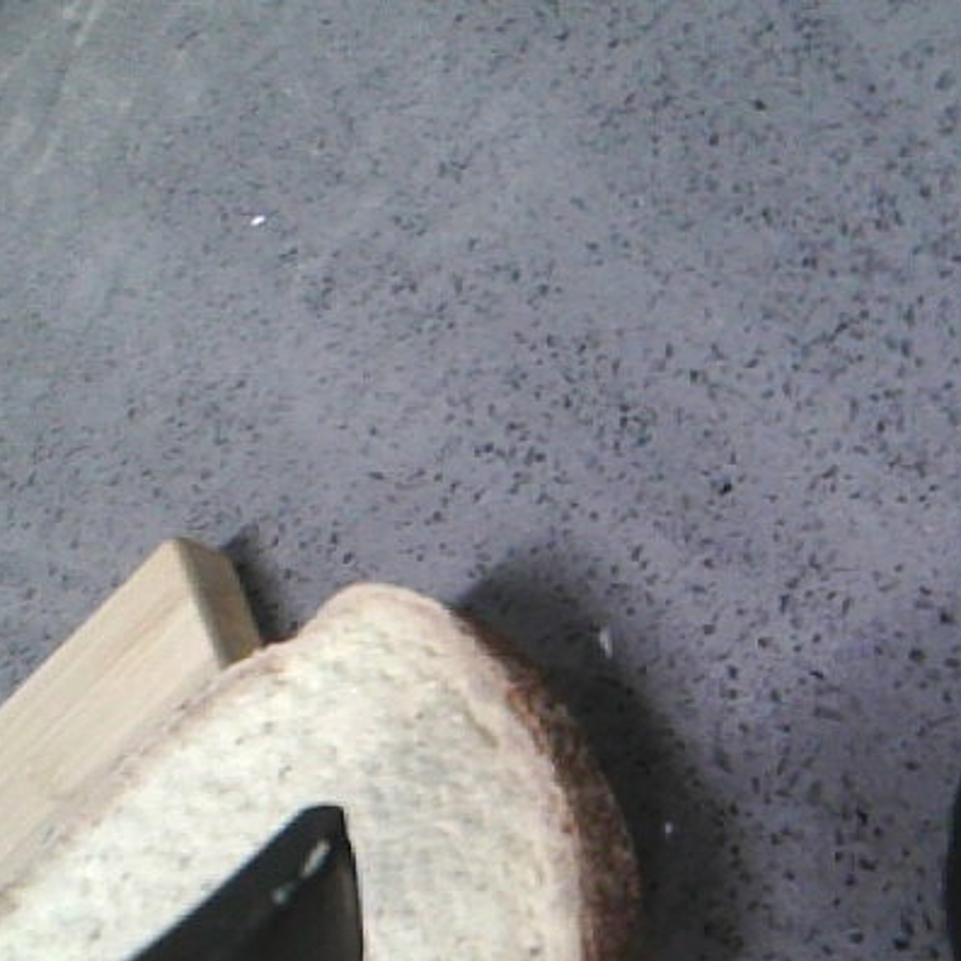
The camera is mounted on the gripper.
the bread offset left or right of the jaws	0.044 meters to the left.
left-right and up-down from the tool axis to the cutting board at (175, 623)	0.104 meters to the left, 0.034 meters down.
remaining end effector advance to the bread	0.076 meters.
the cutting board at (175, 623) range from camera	0.259 meters.
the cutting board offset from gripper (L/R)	0.104 meters to the left.
